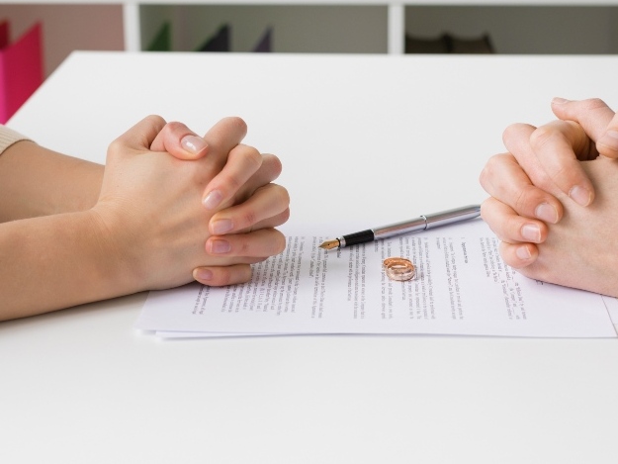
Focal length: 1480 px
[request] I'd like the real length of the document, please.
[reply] about 274 millimeters
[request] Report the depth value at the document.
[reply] about 882 millimeters
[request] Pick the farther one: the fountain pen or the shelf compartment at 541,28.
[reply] the shelf compartment
